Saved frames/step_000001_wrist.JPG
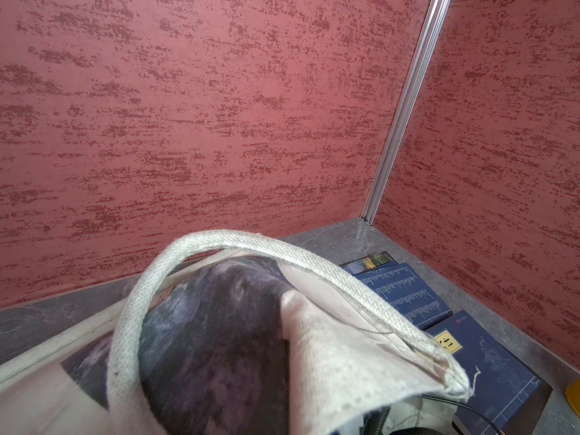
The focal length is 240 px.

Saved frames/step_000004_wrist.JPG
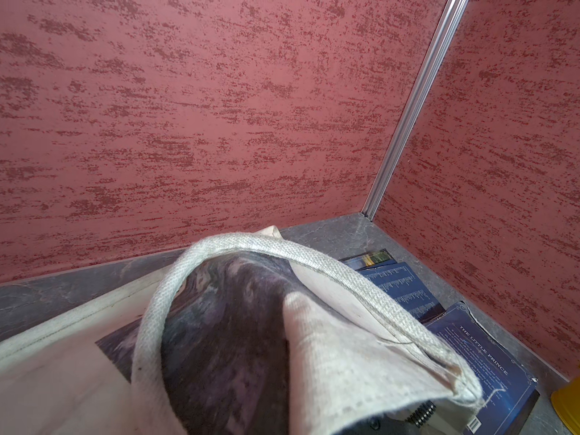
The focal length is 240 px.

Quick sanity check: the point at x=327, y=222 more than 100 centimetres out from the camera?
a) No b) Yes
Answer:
a) No
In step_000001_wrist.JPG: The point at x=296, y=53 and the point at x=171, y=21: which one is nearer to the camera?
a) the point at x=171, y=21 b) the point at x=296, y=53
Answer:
a) the point at x=171, y=21
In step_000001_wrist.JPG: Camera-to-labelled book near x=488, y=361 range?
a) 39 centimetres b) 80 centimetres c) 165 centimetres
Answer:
a) 39 centimetres
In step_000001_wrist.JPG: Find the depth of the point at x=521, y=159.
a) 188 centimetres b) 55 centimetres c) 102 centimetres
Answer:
b) 55 centimetres
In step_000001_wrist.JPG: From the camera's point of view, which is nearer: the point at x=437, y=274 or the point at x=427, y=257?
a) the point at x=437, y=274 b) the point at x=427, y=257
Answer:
a) the point at x=437, y=274
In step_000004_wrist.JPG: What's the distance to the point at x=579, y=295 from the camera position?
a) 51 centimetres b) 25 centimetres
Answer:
a) 51 centimetres
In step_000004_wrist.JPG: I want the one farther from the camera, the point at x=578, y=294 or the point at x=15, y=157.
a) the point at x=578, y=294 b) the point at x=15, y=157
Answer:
a) the point at x=578, y=294
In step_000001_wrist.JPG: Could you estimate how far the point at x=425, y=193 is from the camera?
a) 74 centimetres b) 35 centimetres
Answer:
a) 74 centimetres
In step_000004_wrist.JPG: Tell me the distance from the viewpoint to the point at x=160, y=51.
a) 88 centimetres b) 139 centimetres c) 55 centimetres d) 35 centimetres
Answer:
d) 35 centimetres
